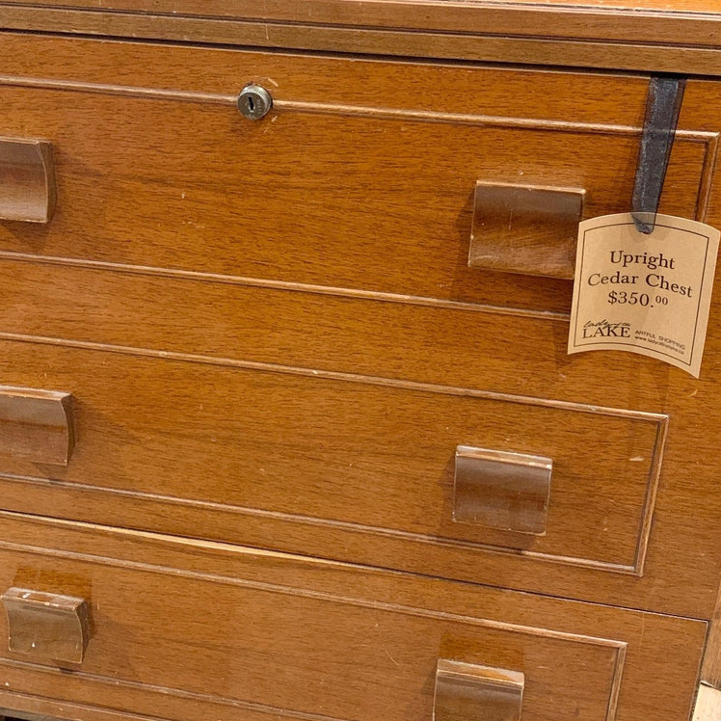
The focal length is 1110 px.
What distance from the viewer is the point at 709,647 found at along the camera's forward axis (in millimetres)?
1334

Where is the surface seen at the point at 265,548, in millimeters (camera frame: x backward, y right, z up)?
(-1017, -87, -173)

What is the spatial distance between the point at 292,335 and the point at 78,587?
0.37 metres

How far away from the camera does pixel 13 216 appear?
88 cm

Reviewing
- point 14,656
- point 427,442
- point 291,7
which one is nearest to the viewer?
point 291,7

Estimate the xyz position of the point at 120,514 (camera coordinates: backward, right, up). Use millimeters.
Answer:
(-1031, -224, -144)

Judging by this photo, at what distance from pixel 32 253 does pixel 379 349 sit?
0.30m

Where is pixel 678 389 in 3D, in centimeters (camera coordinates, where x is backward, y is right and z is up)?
(-87, 24, -2)

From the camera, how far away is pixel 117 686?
112 centimetres

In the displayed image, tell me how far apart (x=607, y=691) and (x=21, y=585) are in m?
0.56

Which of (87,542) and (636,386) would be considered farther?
(87,542)

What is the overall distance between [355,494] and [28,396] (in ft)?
0.99

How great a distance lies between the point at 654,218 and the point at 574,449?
207mm

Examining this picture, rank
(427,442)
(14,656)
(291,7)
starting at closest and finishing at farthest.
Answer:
(291,7) < (427,442) < (14,656)

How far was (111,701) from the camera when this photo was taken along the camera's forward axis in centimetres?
113

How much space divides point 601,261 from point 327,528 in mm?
346

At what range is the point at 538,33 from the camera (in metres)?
0.77

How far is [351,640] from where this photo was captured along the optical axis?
1038 mm

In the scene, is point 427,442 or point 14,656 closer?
point 427,442

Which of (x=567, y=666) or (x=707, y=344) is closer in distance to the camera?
(x=707, y=344)

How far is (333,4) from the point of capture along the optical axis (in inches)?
30.8

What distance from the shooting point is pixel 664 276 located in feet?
2.68

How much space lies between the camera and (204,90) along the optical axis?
0.84 metres
